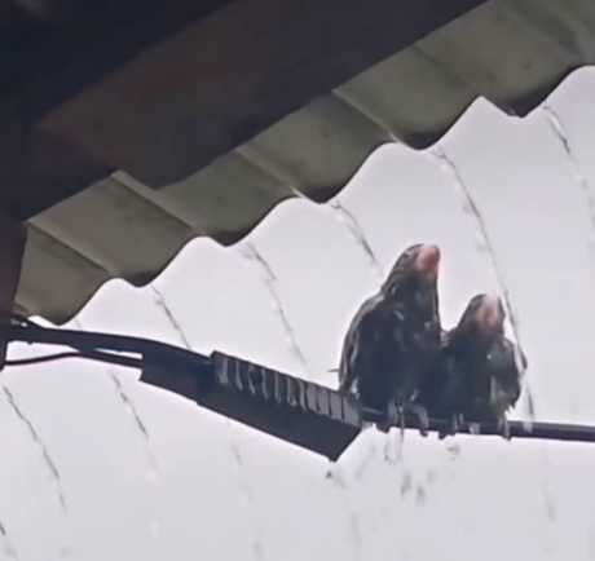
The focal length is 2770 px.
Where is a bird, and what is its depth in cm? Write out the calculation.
Pixel: (395, 339)
Edge pixels: (377, 425), (421, 243)
Apparent size = √((421 - 377)² + (425 - 243)²) = 187 px
Actual size ≈ 20.0 cm
Depth = focal length × actual size / apparent size = 2770 × 20.0 / 187 = 296.3 cm
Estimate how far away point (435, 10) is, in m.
2.07
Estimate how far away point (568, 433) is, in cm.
243.0
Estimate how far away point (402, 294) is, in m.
3.06
